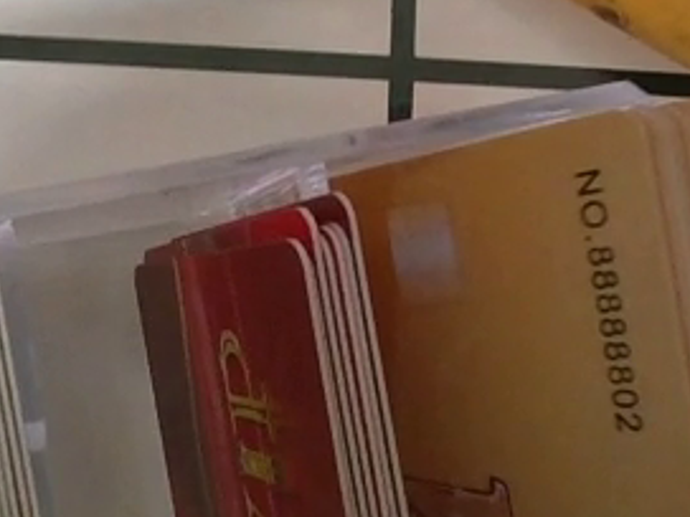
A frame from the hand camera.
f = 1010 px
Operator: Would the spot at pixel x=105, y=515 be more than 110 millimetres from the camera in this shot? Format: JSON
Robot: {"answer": true}
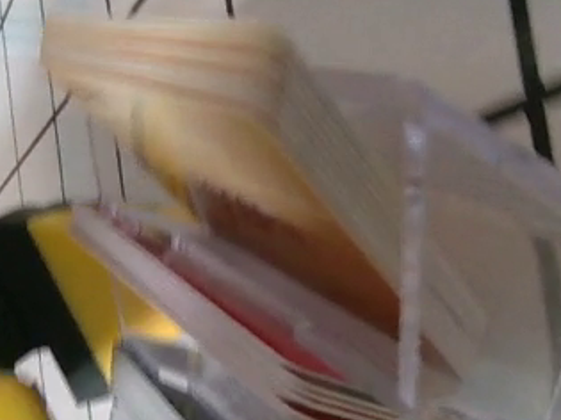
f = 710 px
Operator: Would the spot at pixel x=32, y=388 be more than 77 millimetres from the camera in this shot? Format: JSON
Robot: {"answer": true}
